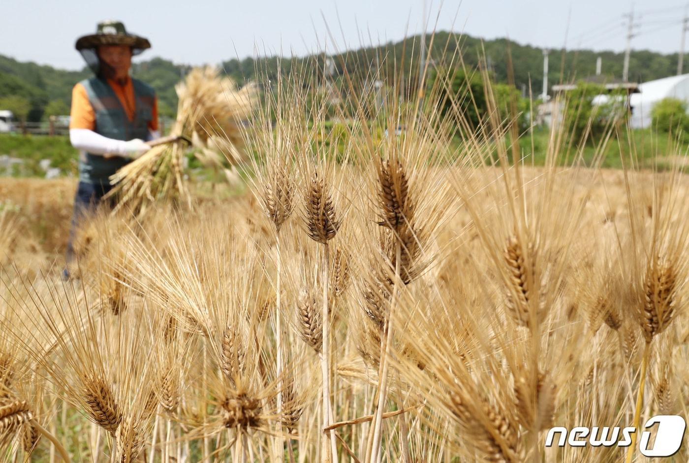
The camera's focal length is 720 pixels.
need width of the bundle of cut barley
Answer in metres. Answer: 0.34 m
How long is the bundle of cut barley, as best you can tell? Answer in metres. Answer: 0.99 m
So how far is the blue trousers seen at column 86, row 208 from the bundle of cut barley seen at column 195, row 124? Answer in metres. Answer: 0.76 m
Does a 1.1 m opening suffice to grasp the farmer across its width? Answer yes or no. Answer: Yes
the white arm sleeve seen at column 96, row 142, width
Answer in metres. Answer: 0.11 m
